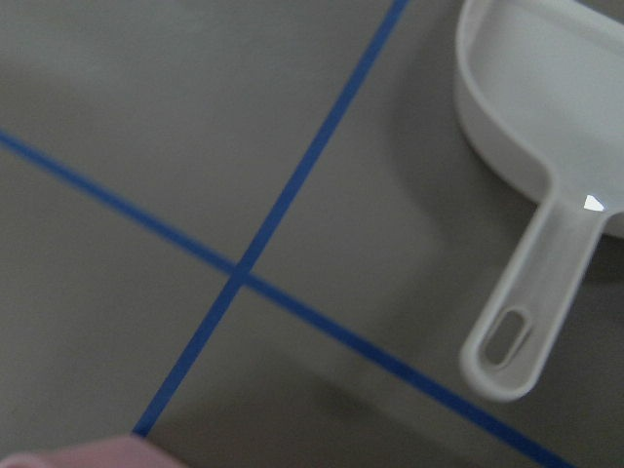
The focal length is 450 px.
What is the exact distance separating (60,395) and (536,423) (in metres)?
0.306

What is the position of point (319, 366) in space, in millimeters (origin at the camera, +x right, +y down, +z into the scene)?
(4, 84, 293)

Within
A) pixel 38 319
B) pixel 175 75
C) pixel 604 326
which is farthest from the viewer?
pixel 175 75

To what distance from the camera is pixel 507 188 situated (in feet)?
1.002

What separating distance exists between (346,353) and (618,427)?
0.551 feet

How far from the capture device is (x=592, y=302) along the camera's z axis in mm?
286

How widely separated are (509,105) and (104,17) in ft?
1.049

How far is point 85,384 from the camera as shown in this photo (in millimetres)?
304

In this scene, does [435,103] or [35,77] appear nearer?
[435,103]

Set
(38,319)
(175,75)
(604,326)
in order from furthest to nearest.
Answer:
1. (175,75)
2. (38,319)
3. (604,326)

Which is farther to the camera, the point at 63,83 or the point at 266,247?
the point at 63,83

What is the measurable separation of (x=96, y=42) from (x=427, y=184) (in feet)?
0.926

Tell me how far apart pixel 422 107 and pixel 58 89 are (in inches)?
11.03

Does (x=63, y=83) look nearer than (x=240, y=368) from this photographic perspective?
No

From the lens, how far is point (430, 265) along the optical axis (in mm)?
300

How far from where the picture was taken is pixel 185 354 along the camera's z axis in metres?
0.302

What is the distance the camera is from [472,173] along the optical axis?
31.0 cm

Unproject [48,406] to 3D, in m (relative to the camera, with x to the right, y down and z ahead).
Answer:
(-0.177, 0.114, 0.303)

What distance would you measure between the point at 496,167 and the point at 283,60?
0.567 ft

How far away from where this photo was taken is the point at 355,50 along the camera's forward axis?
337 mm

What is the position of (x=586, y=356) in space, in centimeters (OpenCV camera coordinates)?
(16.9, 7.4, 28.0)

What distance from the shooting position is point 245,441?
0.943ft

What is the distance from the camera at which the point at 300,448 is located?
0.284 metres
